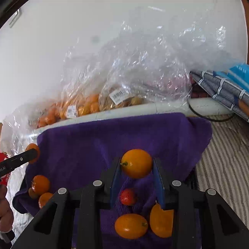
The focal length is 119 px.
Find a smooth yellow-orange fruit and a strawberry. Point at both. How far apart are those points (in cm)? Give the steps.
Smooth yellow-orange fruit: pixel (136, 163), depth ≈ 10.5 cm
Strawberry: pixel (128, 197), depth ≈ 11.9 cm
Difference across the image ≈ 4.6 cm
Depth difference = 11.9 − 10.5 = 1.4 cm
Distance = √(difference across the image² + depth difference²) = √(4.6² + 1.4²) = 4.8 cm
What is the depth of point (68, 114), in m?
0.306
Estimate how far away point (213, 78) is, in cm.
16.3
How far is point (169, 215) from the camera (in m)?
0.086
